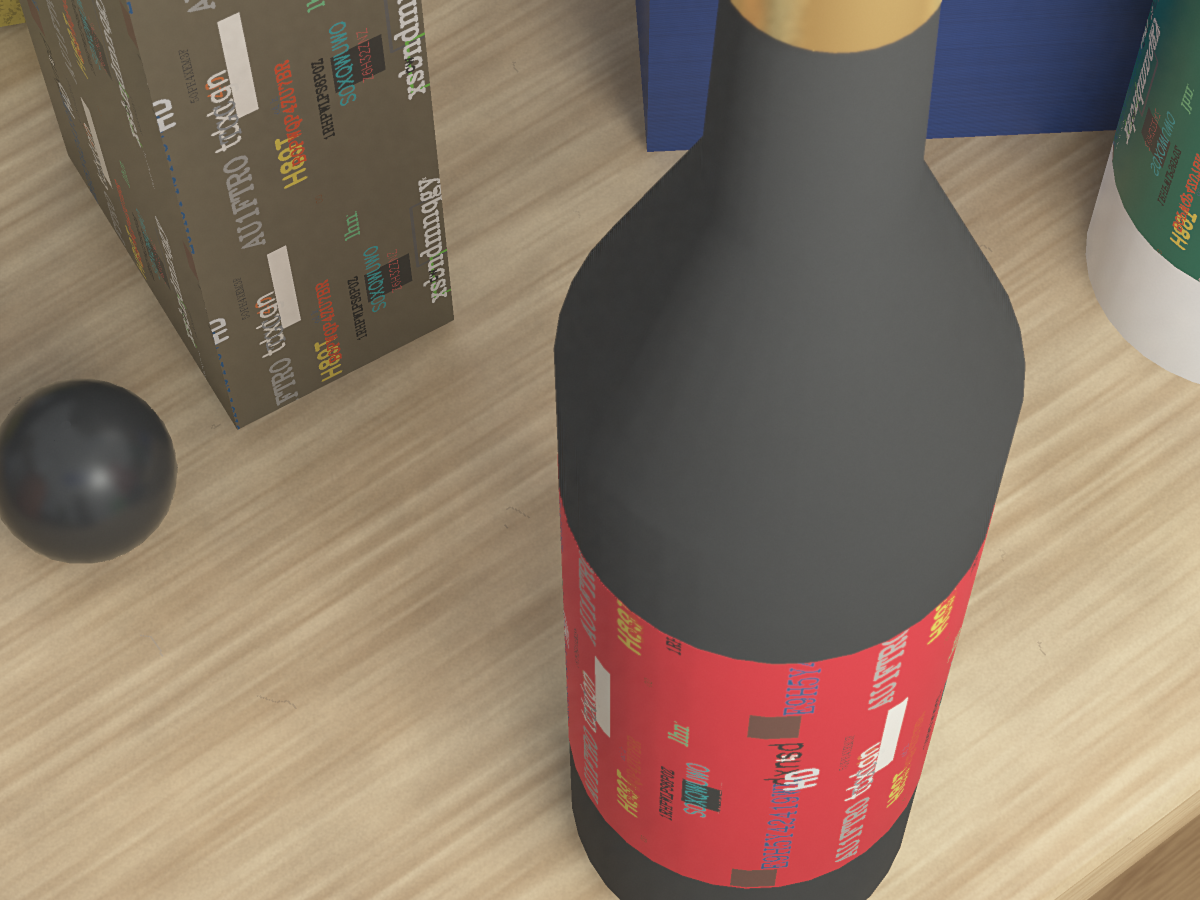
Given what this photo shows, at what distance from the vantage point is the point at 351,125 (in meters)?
0.55

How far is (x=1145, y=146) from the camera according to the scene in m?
0.58

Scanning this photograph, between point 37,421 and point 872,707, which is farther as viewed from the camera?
point 37,421

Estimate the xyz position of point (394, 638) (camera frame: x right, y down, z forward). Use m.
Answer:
(-0.048, 0.044, 0.596)

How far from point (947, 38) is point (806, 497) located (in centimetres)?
26.8

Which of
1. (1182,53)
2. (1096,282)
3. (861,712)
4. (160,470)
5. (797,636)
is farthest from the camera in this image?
(1096,282)

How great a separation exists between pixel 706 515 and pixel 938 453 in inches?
1.44

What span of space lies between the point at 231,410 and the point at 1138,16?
0.783ft

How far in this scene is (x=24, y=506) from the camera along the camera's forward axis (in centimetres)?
57.6

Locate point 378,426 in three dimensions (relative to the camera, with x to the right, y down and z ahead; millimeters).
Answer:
(-54, -6, 623)

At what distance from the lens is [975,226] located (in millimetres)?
651

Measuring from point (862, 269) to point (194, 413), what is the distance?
294mm

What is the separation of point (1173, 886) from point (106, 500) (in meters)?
1.01

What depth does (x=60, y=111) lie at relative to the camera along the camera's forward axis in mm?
635

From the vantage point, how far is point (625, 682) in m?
0.46

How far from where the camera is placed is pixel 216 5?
19.50 inches

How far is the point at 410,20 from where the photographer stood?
532 millimetres

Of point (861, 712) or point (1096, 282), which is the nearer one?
point (861, 712)

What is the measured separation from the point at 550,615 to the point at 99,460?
109 millimetres

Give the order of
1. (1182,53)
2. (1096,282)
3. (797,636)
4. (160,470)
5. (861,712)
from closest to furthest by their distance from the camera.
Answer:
(797,636)
(861,712)
(1182,53)
(160,470)
(1096,282)

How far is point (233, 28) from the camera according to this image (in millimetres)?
504

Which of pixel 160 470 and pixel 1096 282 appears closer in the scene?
pixel 160 470

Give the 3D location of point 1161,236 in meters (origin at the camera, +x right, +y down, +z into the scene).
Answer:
(0.129, -0.049, 0.594)
